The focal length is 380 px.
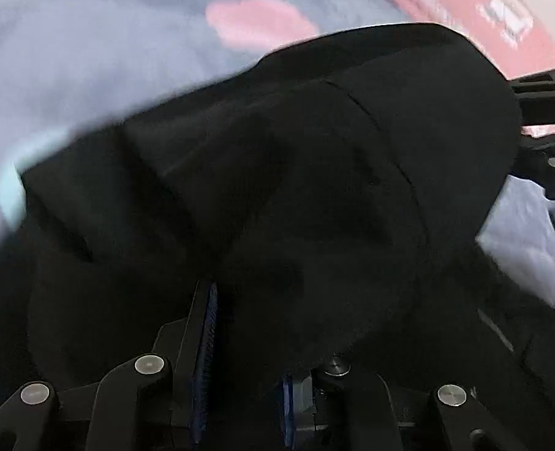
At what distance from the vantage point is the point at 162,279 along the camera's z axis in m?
0.13

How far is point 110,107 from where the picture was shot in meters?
0.32

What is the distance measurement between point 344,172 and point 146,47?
0.36m

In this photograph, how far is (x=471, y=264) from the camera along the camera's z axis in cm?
34.9

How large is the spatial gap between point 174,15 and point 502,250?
507 millimetres

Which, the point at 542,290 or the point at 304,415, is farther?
the point at 542,290

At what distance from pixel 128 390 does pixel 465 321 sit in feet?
1.07

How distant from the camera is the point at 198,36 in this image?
401 mm

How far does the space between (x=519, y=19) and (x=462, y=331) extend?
0.67 meters

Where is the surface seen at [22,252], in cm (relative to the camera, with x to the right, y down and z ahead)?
(-16.7, 2.1, 20.8)

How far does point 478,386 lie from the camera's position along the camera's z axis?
290 mm

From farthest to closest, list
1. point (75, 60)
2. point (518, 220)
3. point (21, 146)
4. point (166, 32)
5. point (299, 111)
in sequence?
point (518, 220) > point (166, 32) > point (75, 60) > point (21, 146) > point (299, 111)

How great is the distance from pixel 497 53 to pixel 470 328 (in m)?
0.54

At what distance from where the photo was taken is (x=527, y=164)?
0.480ft

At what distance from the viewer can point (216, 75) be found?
0.38m

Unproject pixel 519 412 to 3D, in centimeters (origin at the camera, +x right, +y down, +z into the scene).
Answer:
(24.9, 19.5, 29.2)

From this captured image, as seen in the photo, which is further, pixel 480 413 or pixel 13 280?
pixel 13 280

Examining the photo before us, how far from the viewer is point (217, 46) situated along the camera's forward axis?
0.40m

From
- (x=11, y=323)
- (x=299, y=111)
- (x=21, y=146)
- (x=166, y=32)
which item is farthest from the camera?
(x=166, y=32)

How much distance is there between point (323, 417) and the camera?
2.88 inches

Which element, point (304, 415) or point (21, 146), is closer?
point (304, 415)

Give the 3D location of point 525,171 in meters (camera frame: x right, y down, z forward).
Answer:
(0.117, -0.022, 0.148)

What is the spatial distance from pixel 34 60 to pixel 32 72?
1.9 cm
